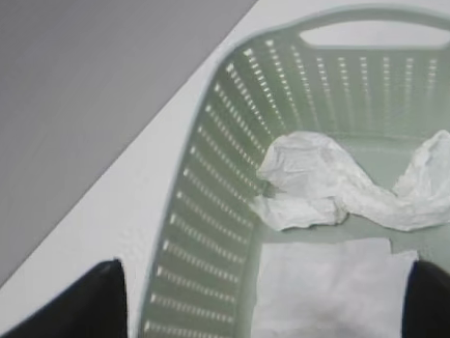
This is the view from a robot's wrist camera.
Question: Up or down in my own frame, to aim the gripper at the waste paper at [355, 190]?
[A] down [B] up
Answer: [A]

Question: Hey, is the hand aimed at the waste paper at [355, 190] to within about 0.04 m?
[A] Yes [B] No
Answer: [B]

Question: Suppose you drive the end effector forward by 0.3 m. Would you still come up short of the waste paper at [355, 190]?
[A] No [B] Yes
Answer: [A]

